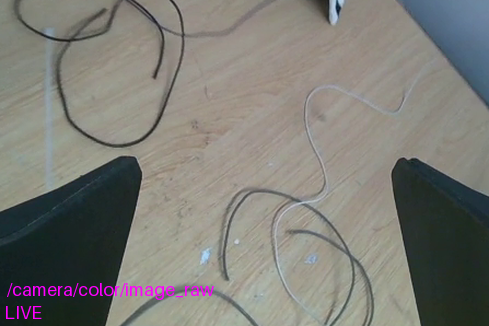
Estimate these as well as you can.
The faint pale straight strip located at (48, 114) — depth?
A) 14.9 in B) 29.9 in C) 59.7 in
A
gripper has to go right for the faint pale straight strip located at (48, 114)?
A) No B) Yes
A
